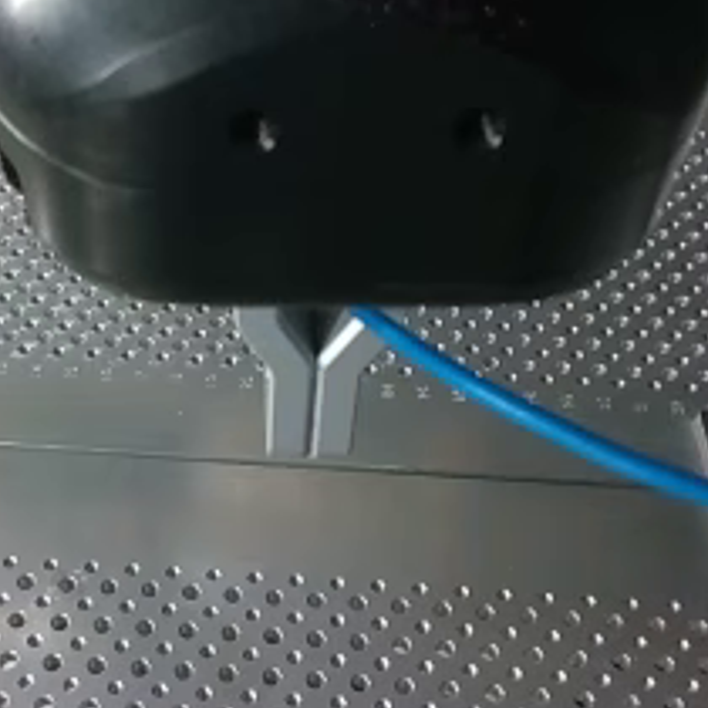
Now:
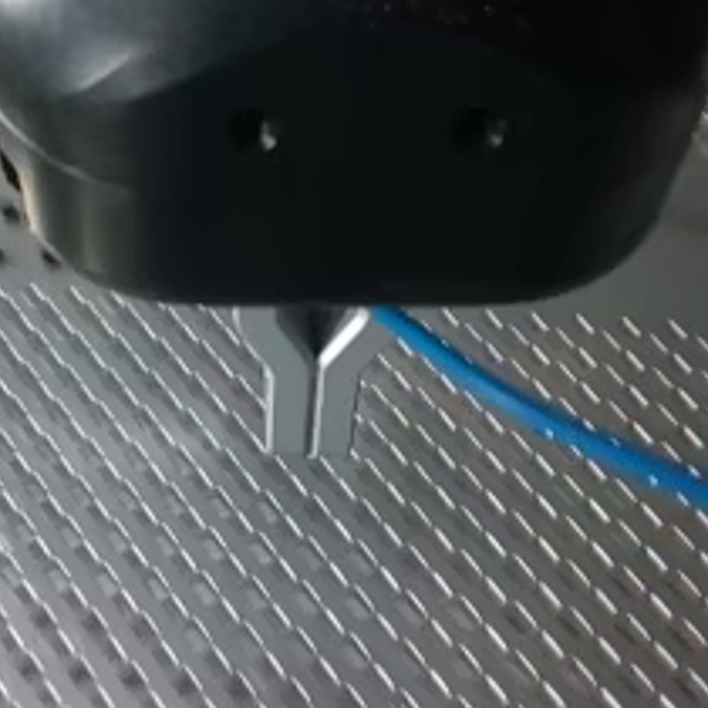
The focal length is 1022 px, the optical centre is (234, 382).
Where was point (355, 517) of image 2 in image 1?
out of view
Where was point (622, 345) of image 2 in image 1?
[455, 605]
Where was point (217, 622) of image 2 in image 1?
out of view
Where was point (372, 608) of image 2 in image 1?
out of view
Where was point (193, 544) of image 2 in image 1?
out of view
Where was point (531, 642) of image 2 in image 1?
out of view
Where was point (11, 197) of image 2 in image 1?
out of view
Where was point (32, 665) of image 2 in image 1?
out of view
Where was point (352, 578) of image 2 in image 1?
out of view
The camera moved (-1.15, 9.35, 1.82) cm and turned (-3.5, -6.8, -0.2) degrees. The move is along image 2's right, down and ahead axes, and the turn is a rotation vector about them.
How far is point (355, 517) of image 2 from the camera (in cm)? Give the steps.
In image 1: out of view, so can't triangulate
Depth ≈ 41.7 cm
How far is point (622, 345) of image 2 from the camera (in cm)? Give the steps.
In image 1: (455, 605)
Lens distortion: small
Corrected for the turn = (455, 605) rotated by (3.5, 6.8, 0.2) degrees = (582, 548)
Disparity in y = 548 - 345 = 203 px
Pixels from centre = 548 - 382 = 166 px
Depth = (focal length · move down - pixels from centre · move ahead) / disparity = (1022 · 9.35 - 166 · 1.82) / 203 = (9555.7 - 302.12) / 203 = 9253.58 / 203 = 45.6 cm
